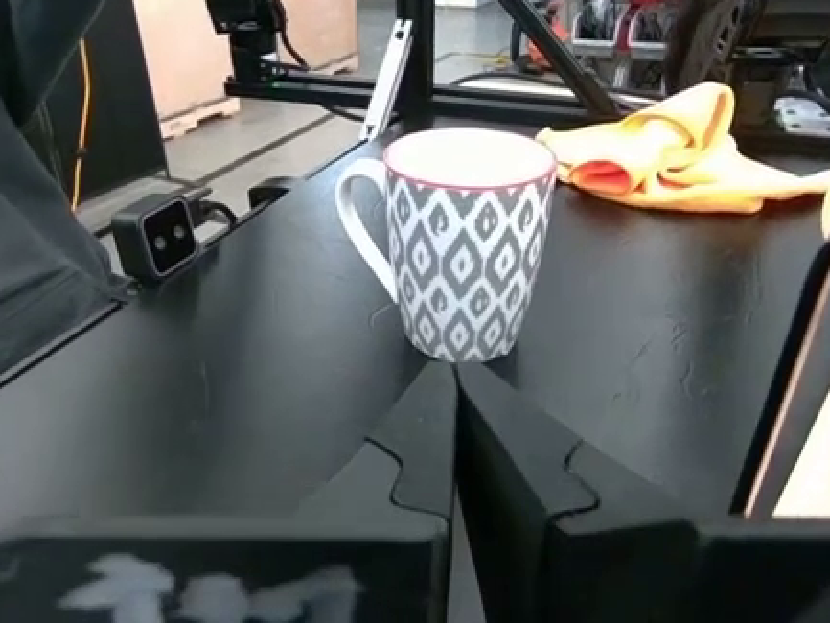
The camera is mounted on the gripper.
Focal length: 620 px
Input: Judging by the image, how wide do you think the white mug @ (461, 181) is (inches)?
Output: 4.3 inches
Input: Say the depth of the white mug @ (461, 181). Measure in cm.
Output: 27.8 centimetres
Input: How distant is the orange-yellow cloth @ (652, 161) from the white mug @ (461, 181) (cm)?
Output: 30.3 centimetres
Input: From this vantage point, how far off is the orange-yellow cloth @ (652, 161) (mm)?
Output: 512 millimetres
